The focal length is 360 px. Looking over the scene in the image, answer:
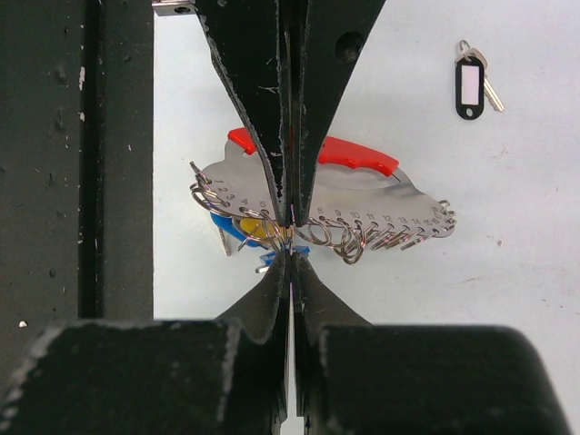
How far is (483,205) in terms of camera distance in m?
0.261

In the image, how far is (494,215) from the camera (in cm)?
26.2

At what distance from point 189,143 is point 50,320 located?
0.455ft

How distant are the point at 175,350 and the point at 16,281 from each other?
0.238 m

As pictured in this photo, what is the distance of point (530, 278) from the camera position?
0.263 meters

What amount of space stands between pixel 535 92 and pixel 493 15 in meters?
0.068

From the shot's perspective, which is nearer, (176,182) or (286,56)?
(286,56)

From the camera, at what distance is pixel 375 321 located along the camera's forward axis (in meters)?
0.244

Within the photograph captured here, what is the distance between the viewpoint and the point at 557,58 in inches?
11.00

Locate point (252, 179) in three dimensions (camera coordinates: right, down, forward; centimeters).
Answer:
(-1.9, -2.0, 18.4)

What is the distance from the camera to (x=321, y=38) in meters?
0.089

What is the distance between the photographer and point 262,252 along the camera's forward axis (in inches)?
9.31

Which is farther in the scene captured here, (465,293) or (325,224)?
(465,293)

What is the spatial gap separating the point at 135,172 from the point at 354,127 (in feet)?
0.497

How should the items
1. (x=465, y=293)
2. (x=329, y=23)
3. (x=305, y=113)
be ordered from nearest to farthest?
(x=329, y=23)
(x=305, y=113)
(x=465, y=293)

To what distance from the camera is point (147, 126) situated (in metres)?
0.237

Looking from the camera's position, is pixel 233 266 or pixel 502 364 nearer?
pixel 502 364

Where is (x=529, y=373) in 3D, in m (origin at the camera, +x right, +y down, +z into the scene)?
(0.021, 0.014, 0.031)

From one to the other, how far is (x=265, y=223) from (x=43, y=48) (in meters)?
0.187

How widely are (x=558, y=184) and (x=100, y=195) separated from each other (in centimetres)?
33.6

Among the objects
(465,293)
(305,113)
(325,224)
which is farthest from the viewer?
(465,293)

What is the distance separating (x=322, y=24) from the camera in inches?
3.41

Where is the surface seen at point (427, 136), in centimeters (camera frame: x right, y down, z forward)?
(10.1, -5.9, 25.9)
